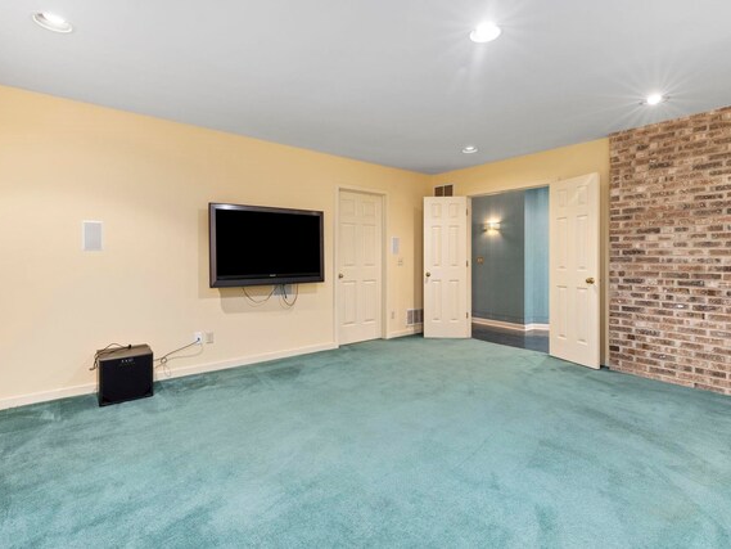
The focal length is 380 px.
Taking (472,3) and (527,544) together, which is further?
(472,3)

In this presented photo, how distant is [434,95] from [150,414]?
3.38 meters

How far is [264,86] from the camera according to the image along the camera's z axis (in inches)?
116

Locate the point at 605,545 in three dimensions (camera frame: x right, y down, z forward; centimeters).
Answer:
(100, 113, 158)

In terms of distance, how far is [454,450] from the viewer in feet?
7.72

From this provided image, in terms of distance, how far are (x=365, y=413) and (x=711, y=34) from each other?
331 cm

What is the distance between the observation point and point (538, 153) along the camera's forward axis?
4.78 metres

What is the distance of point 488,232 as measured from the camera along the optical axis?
6.89 meters

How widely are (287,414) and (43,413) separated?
6.17 ft

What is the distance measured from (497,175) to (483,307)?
2.71m

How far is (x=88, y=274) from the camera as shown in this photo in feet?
10.7

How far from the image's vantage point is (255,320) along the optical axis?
4266 millimetres

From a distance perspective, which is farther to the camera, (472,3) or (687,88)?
(687,88)

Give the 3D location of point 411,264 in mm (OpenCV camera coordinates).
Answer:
(722, -162, 5935)

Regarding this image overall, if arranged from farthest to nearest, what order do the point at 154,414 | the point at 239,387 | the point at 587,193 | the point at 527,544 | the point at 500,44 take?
1. the point at 587,193
2. the point at 239,387
3. the point at 154,414
4. the point at 500,44
5. the point at 527,544

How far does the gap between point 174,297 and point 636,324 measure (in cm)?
470

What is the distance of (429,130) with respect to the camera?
3.94m

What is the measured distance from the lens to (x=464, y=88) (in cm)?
296

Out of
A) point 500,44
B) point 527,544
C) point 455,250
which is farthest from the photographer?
point 455,250

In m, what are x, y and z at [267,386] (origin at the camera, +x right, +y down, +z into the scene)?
(-0.92, 1.05, 3.52)

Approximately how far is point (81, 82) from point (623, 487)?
445 cm

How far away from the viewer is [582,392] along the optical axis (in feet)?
11.1

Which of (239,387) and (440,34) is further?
(239,387)
